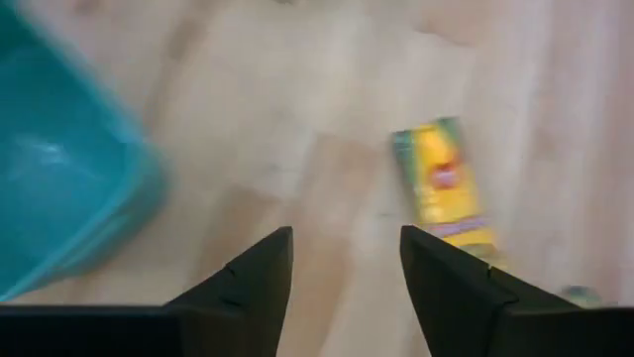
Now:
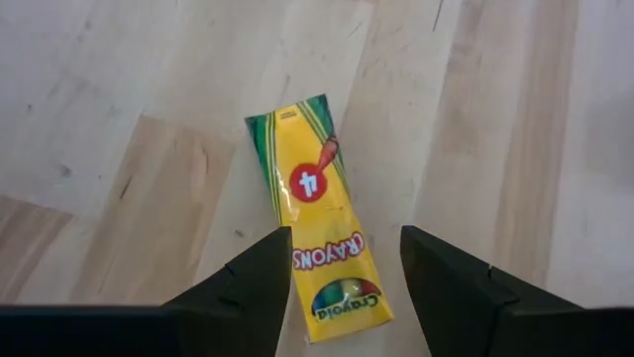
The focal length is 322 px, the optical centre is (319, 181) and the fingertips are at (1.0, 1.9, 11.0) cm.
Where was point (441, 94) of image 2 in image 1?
[528, 117]
